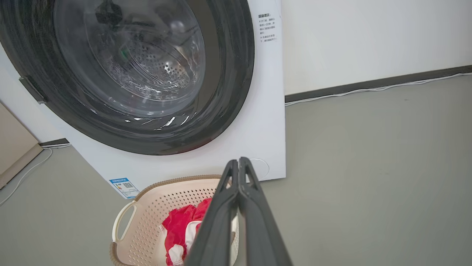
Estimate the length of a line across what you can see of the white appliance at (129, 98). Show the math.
Actual size ≈ 54.6 cm
Edges: (37, 100), (283, 95)
Apparent size = sqrt((283 - 37)^2 + (100 - 95)^2) = 246 px
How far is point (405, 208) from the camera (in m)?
0.443
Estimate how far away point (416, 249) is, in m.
0.374
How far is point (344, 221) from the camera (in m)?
0.457
